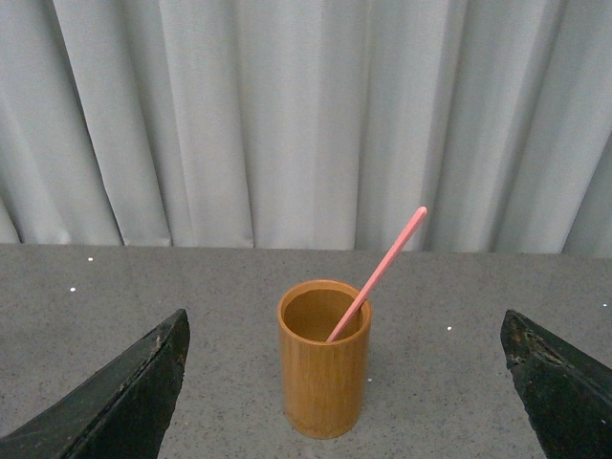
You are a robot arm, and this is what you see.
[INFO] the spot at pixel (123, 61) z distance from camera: 501 mm.
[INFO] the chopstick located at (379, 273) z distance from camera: 321 mm.
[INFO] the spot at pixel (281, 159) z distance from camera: 579 mm.
